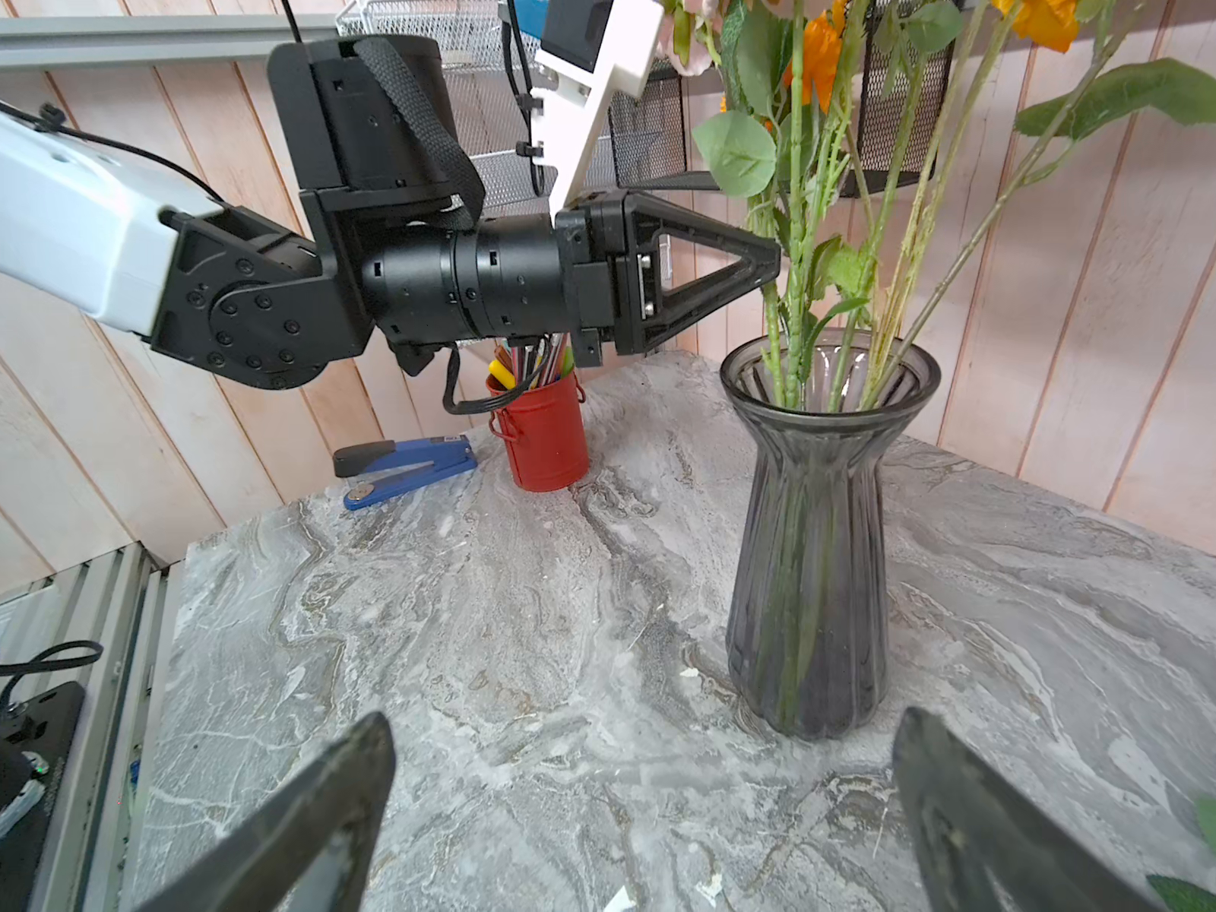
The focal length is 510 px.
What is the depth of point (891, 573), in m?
0.42
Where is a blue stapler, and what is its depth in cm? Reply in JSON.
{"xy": [446, 454], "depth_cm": 62.0}
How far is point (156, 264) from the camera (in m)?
0.21
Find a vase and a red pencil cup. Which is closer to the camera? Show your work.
Vase: pixel (811, 603), depth ≈ 27.9 cm
Red pencil cup: pixel (537, 425), depth ≈ 54.1 cm
Compare the depths: 27.9 < 54.1
Answer: vase
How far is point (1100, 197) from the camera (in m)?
0.39
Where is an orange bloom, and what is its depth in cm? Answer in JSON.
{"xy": [826, 30], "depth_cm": 22.7}
